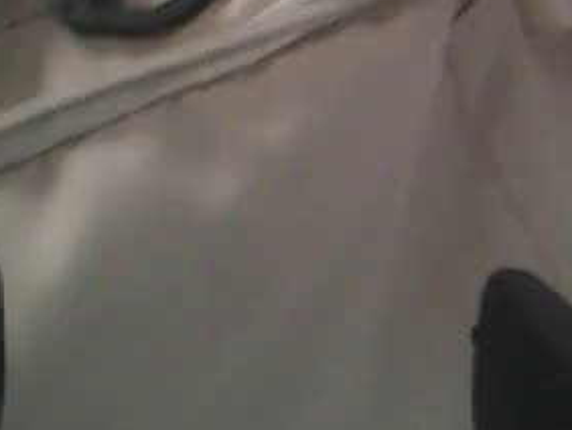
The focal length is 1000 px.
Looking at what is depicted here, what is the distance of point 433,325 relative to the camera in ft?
1.019

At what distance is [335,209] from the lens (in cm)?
25.9

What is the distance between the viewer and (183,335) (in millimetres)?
241

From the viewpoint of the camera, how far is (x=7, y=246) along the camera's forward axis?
8.02 inches

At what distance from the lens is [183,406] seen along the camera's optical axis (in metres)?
0.252

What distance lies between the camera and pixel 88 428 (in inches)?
9.30

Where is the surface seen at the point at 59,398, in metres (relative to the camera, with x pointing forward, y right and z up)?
(0.227, -0.050, -0.040)

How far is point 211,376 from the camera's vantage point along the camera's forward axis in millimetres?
254

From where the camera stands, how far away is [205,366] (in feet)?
0.823

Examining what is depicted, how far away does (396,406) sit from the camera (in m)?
0.305
